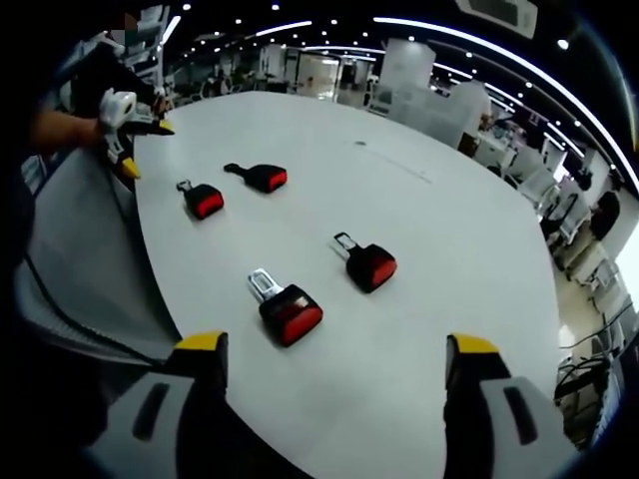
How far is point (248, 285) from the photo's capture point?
0.223m

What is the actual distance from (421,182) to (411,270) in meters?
0.298

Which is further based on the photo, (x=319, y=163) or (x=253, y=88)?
(x=253, y=88)

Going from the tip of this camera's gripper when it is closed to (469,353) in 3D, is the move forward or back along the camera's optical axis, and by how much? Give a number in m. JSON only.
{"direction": "back", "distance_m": 0.049}

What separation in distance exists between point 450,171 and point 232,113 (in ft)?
3.159

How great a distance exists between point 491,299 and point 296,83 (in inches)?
214.71

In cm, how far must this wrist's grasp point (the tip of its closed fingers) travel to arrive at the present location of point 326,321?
8.5

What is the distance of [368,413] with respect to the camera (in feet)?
0.474

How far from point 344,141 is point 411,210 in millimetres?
347

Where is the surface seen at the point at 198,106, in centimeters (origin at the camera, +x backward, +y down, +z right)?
(-103.0, -96.1, -89.7)

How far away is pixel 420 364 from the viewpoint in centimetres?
18.2

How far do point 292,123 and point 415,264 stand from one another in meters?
0.674

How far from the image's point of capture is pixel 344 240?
275mm

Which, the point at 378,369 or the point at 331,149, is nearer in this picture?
the point at 378,369

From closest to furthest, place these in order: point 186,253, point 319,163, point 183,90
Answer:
point 186,253, point 319,163, point 183,90

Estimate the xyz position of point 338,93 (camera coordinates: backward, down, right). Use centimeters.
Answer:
(-408.7, -358.8, 28.2)

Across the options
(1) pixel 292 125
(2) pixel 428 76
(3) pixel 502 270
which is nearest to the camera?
(3) pixel 502 270

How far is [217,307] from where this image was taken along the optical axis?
0.648ft

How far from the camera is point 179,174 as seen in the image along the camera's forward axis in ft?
1.220

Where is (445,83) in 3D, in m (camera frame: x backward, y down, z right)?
(-3.103, -3.588, 2.645)

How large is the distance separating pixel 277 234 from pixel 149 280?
0.669 feet

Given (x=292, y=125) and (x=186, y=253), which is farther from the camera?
(x=292, y=125)

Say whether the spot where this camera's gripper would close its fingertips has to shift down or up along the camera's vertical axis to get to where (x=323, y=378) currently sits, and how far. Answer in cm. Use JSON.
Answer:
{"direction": "down", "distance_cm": 6.2}

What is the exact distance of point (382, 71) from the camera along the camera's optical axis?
3.464 metres

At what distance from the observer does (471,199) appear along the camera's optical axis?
470mm

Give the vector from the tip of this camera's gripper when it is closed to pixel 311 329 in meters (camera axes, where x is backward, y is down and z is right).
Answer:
(-0.072, 0.023, -0.020)

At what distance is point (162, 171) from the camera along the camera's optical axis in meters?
0.380
